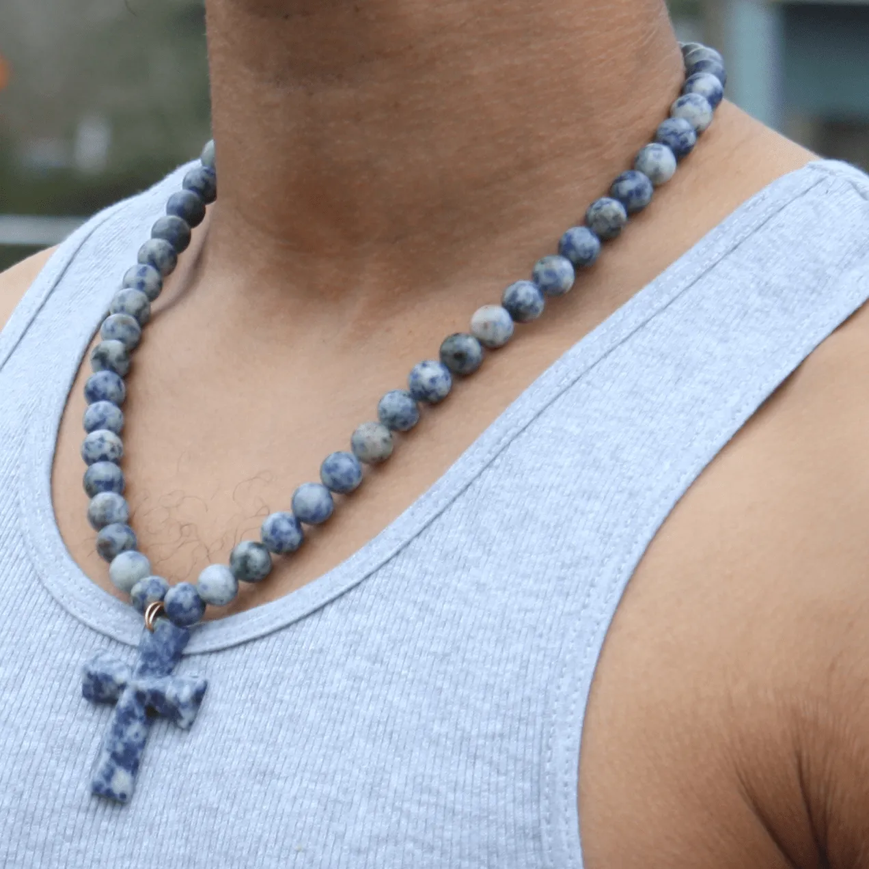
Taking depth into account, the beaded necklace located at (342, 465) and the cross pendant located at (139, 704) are 7.2 centimetres apart.
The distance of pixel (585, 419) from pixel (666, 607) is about 4.8 centimetres.
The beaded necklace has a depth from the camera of 42.7 centimetres.
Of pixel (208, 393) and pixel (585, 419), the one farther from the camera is pixel (208, 393).
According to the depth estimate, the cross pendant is 40.0 centimetres from the camera.
